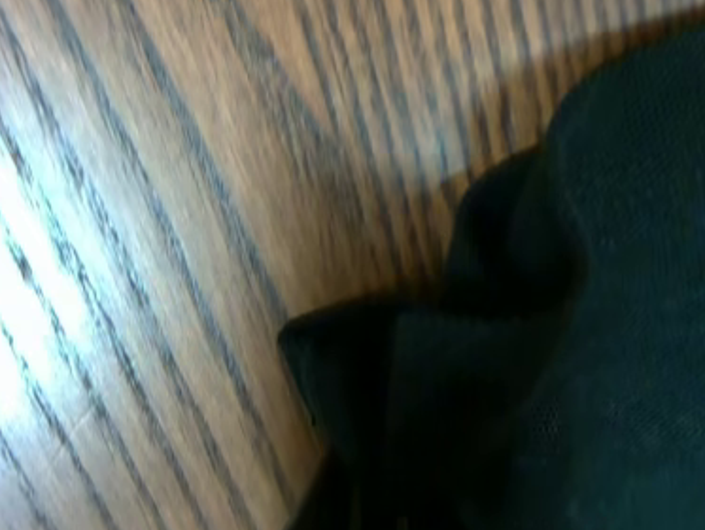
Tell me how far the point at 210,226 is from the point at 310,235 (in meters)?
0.01

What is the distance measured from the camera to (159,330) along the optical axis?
8.9cm

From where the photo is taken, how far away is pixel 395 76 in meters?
0.08

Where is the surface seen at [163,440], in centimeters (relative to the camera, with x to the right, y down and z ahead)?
(-2.8, 2.6, 9.4)

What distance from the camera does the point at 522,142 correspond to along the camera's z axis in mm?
84

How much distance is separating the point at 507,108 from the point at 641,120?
0.058ft

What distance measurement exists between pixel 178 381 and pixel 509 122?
0.197 feet

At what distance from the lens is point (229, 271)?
0.09m

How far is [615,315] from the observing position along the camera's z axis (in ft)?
0.28

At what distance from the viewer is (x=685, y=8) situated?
80 millimetres

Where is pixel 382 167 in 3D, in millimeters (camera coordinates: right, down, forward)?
(4, -13, 84)

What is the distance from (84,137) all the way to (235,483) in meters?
0.06

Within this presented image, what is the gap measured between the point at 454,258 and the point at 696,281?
0.04 metres

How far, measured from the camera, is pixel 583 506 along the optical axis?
0.312 ft

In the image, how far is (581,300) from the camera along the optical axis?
0.273ft

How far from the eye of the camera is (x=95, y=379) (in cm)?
9.0

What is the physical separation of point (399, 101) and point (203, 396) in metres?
0.05

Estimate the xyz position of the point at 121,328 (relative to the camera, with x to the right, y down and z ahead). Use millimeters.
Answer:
(-32, 9, 88)
